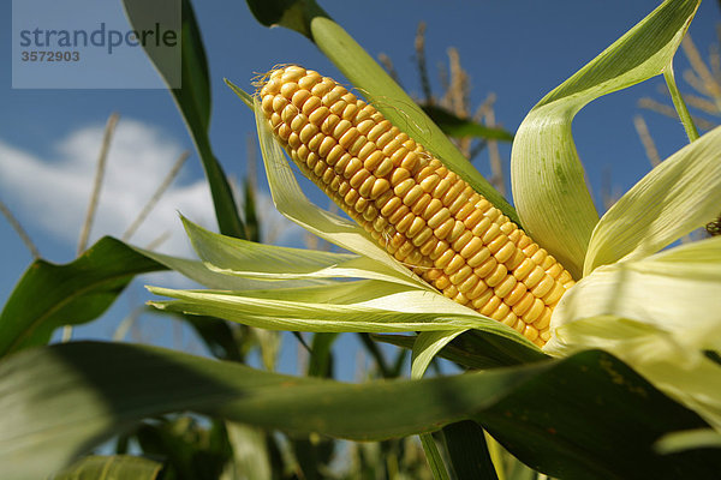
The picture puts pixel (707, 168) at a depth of 20.6 centimetres.
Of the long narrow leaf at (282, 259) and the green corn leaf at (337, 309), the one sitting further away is the long narrow leaf.
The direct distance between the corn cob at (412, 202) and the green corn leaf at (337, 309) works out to 6.9 centimetres.
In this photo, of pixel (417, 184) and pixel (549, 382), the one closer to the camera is pixel (549, 382).
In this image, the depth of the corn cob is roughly 27.8 centimetres.
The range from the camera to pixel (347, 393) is 13.8 centimetres.
